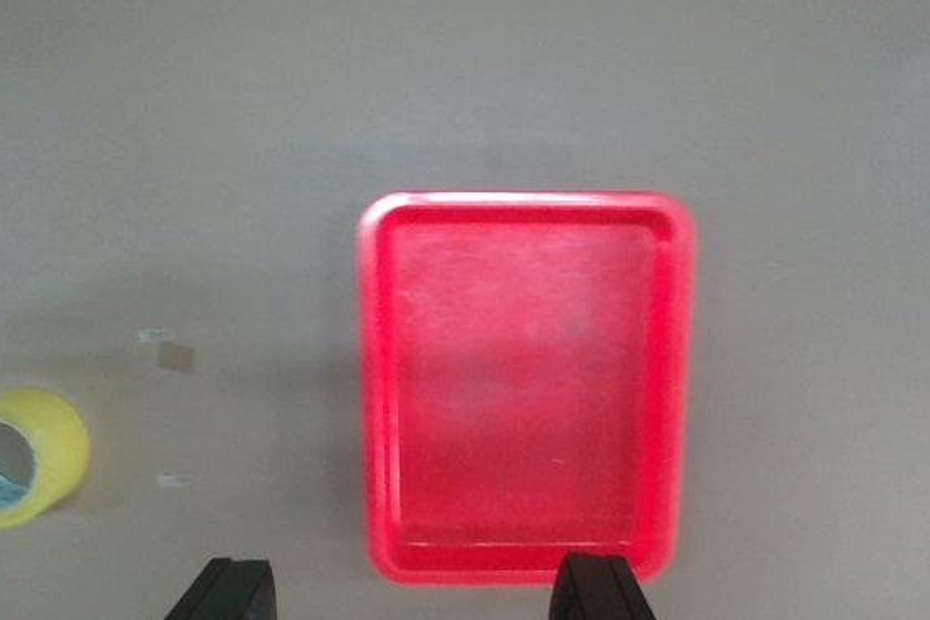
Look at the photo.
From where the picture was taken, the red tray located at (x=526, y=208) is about 51.0 cm away.
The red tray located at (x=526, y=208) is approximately 26.7 cm in width.
